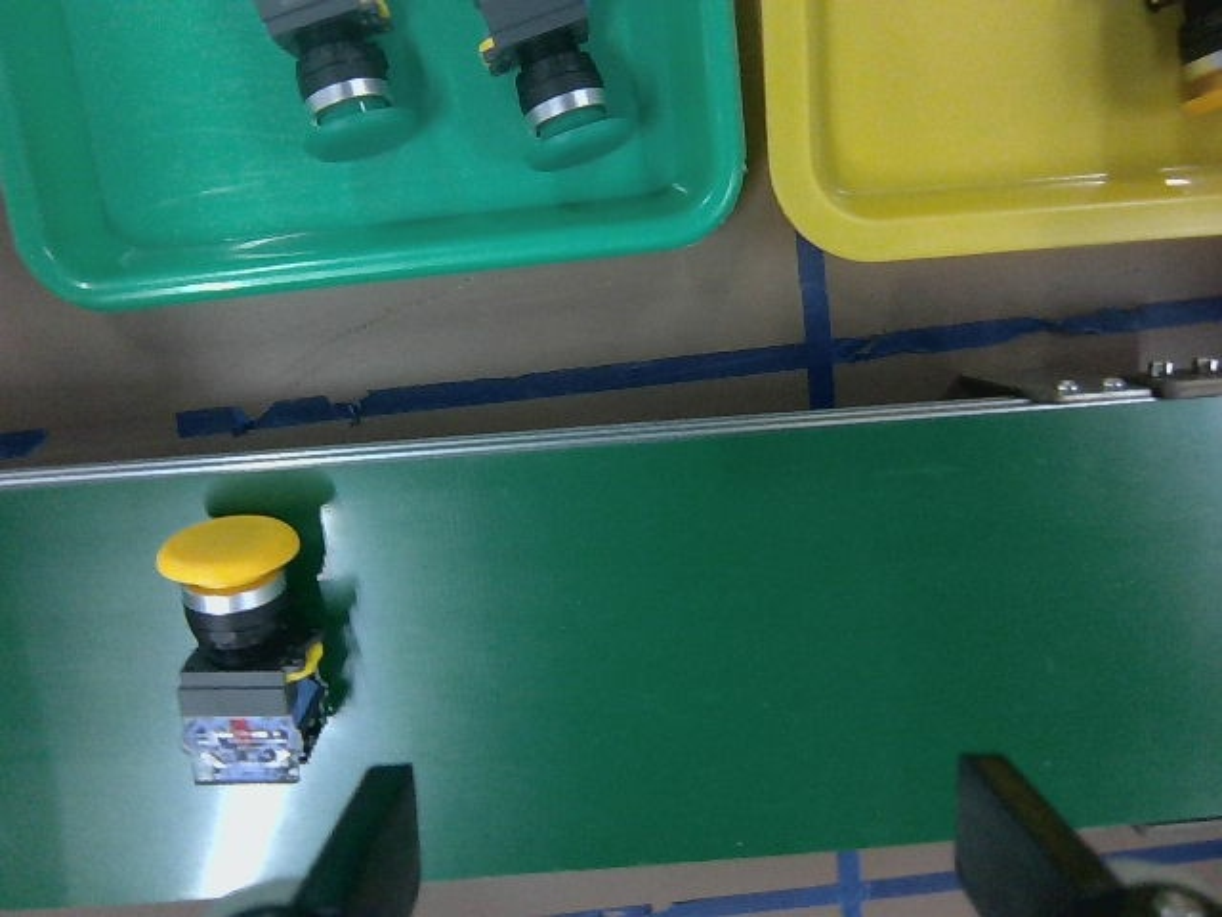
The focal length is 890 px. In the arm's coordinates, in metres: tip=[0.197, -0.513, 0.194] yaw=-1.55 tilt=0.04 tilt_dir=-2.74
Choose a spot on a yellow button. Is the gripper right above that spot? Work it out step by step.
Yellow button: at (231, 553)
Where the gripper would land: (646, 579)
Offset right in the image ≈ -0.124 m
Offset up in the image ≈ 0.018 m
Image right, in the arm's axes = (cos(yaw), sin(yaw)) = (cos(-1.55), sin(-1.55)) = (0.021, -1.000)
Image up, in the arm's axes = (-sin(yaw), cos(yaw)) = (1.000, 0.021)
Move = offset right × image right + offset up × image up = -0.124 × (0.021, -1.000) + 0.018 × (1.000, 0.021) = (0.015, 0.124) m
Goal = tip + move = (0.197, -0.513) + (0.015, 0.124) = (0.212, -0.389) m
Distance to move = √(0.015² + 0.124²) = 0.125 m
Lined up (within 0.02 m)? 0.125 ≥ 0.02, so no
